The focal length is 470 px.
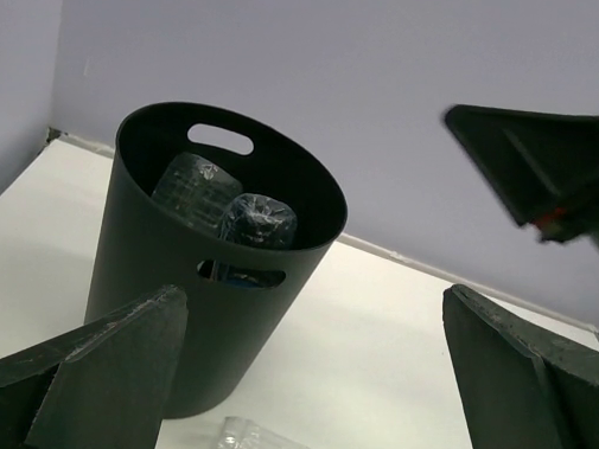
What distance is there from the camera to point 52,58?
2.205ft

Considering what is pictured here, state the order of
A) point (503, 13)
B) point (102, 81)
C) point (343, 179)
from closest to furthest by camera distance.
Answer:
point (503, 13) < point (102, 81) < point (343, 179)

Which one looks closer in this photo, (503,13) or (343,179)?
(503,13)

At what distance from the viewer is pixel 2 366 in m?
0.086

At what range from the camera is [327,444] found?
0.501 m

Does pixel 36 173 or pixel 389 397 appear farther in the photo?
pixel 36 173

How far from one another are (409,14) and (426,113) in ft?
0.480

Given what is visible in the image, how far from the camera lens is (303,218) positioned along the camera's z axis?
46.1 cm

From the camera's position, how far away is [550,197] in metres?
0.228

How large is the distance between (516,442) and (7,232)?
1.958 feet

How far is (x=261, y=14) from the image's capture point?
64.0 cm

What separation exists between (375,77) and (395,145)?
0.115 m

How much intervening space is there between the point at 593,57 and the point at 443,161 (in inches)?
10.21

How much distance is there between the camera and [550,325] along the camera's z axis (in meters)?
0.900

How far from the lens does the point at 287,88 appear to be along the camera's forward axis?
2.286ft

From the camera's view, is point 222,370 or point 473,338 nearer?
point 473,338

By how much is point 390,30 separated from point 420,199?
289mm

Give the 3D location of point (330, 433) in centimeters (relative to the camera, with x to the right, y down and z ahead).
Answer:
(3.5, 23.6, 51.3)

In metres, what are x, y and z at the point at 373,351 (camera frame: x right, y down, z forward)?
(0.104, 0.179, 0.641)

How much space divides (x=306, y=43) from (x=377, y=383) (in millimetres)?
476

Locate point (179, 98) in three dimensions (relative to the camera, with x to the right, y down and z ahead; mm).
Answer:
(-177, -187, 711)

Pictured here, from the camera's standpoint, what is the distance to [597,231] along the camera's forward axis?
237 mm

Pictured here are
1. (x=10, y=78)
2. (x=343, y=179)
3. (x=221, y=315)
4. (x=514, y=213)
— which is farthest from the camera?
(x=343, y=179)
